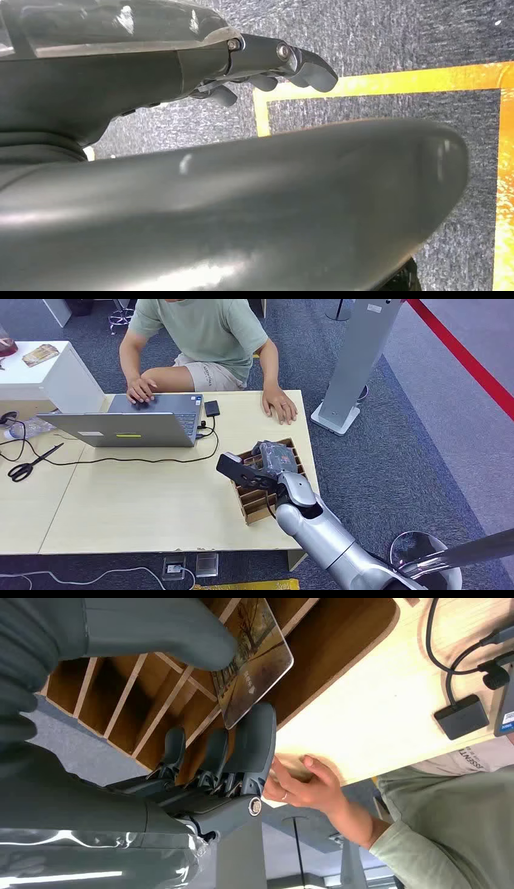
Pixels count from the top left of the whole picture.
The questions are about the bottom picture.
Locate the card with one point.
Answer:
(252, 662)

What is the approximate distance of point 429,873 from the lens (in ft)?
1.390
